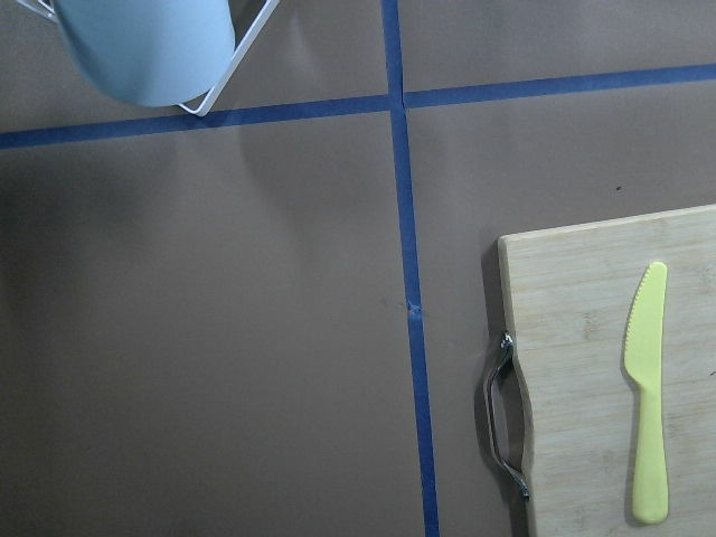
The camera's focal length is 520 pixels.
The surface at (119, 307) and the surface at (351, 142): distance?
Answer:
About 18.1 cm
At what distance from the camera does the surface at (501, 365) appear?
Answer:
About 33.6 cm
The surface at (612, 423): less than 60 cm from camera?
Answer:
Yes
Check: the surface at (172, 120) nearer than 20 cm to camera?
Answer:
No
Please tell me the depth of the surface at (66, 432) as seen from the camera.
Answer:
About 34.0 cm
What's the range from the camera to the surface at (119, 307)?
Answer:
About 33.1 cm
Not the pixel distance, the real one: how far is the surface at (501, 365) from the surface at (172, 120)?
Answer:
About 25.8 cm
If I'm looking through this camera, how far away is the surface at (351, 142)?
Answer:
About 32.3 cm
